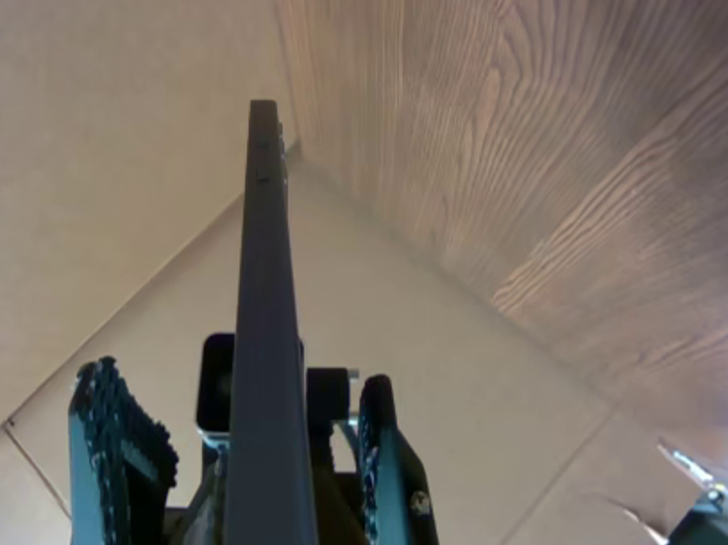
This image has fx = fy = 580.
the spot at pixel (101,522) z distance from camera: 5 inches
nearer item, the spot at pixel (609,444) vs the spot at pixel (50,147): The spot at pixel (50,147)
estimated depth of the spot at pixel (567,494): 34 inches
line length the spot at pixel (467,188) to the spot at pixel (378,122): 5 inches
